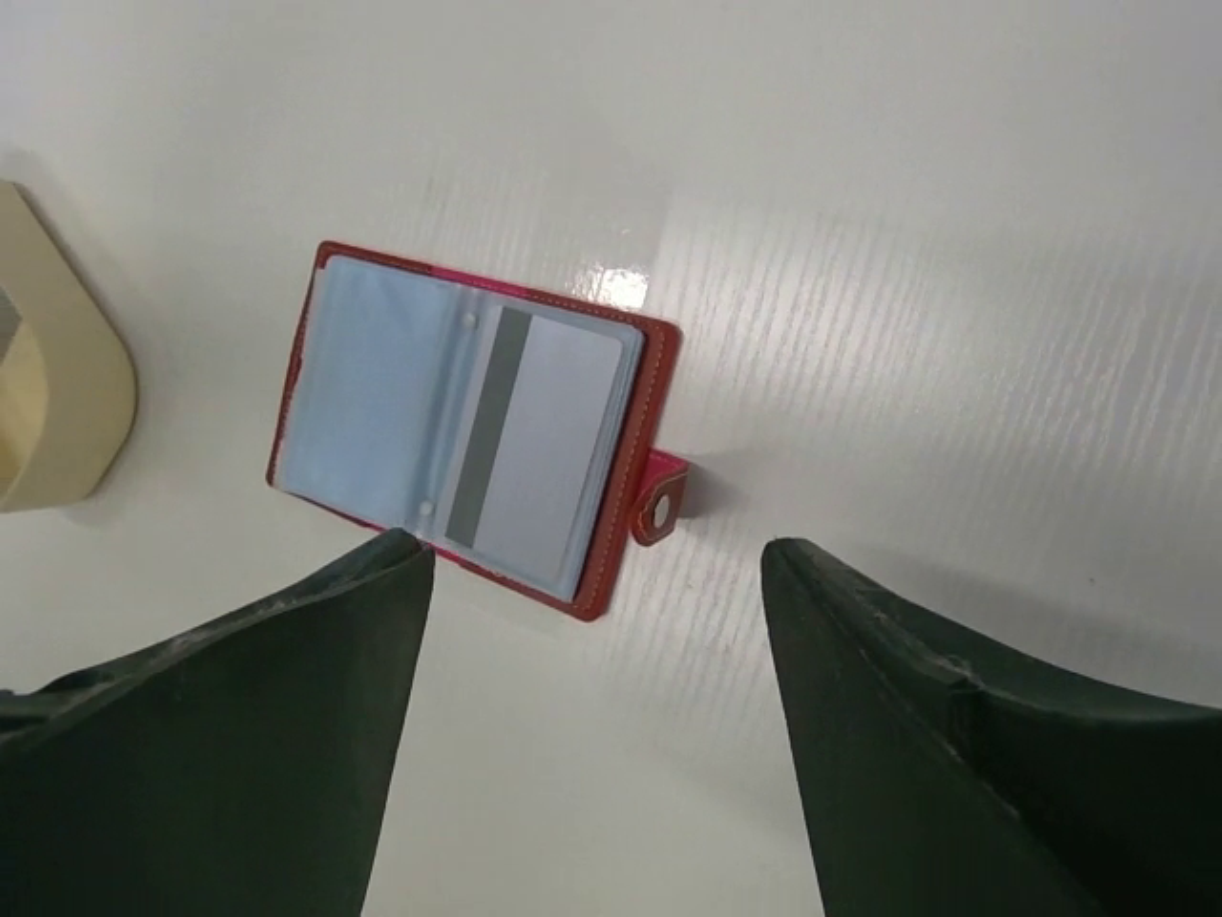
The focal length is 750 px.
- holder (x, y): (478,430)
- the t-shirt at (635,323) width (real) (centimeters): not in the image
